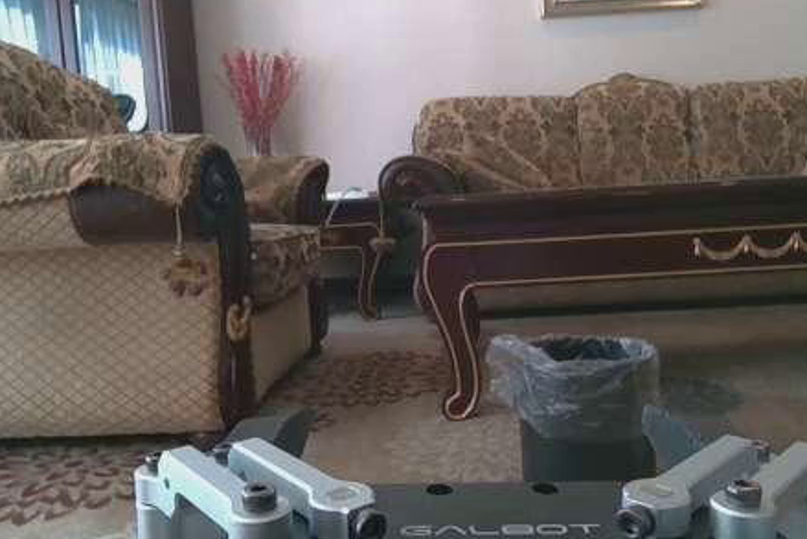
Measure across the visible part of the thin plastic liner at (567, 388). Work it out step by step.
Real span ≈ 26.7 cm
Edges: (490, 387), (659, 391)
Apparent span = √((659 − 490)² + (391 − 387)²) = 169 px
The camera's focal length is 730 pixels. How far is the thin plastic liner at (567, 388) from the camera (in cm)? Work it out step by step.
Distance from the camera = focal length × real span ÷ apparent span = 730 × 26.7 ÷ 169 = 115.3 cm
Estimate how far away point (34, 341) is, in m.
1.487
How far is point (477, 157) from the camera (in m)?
2.908
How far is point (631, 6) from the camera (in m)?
3.561
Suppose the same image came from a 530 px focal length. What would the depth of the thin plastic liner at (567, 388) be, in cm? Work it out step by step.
Distance from the camera = focal length × real span ÷ apparent span = 530 × 26.7 ÷ 169 = 83.7 cm
